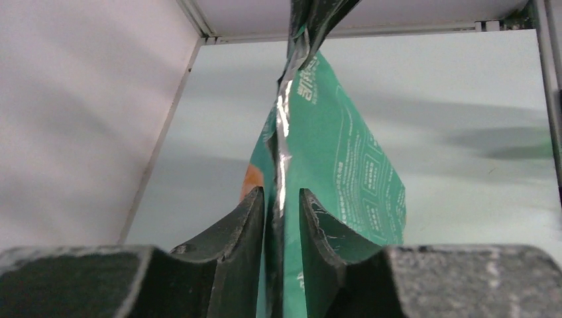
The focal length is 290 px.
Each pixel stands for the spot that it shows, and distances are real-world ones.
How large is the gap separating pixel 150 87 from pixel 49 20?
209 mm

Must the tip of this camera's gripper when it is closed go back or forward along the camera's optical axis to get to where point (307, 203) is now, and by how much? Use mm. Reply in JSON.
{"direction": "back", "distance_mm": 31}

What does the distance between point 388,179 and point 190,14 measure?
68.5 cm

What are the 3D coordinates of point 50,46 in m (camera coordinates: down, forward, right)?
(-0.175, 0.438, -0.360)

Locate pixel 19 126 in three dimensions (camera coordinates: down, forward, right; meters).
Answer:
(-0.047, 0.408, -0.380)

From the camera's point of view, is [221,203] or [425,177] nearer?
[425,177]

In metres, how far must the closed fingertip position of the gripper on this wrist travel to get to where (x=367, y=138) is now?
0.13

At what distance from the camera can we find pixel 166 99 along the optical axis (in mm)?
674

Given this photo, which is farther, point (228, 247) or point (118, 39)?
point (118, 39)

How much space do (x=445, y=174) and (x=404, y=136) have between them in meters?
0.09

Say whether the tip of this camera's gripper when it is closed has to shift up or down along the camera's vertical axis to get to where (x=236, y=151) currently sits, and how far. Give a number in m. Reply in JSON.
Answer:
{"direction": "up", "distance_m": 0.035}

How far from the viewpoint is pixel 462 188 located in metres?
0.44

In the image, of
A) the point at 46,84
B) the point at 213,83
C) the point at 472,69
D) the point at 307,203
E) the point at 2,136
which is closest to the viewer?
the point at 307,203

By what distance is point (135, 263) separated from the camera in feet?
0.11

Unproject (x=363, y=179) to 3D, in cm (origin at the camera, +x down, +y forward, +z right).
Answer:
(1.6, 23.1, 6.5)

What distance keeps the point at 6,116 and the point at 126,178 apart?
22.3cm

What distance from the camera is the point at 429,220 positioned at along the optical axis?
43.0 cm

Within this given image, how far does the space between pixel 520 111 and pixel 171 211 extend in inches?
25.18

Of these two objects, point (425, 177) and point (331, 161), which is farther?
point (425, 177)

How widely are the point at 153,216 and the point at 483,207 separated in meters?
0.58

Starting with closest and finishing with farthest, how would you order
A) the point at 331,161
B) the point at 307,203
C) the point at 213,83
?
1. the point at 307,203
2. the point at 331,161
3. the point at 213,83

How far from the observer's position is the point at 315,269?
79 millimetres

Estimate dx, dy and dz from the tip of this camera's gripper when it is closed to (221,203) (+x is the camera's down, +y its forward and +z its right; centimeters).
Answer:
(6.5, 38.7, -11.3)

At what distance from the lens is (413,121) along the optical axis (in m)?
0.50

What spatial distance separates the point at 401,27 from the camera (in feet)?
2.00

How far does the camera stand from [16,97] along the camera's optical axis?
15.83 inches

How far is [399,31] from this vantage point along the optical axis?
1.991ft
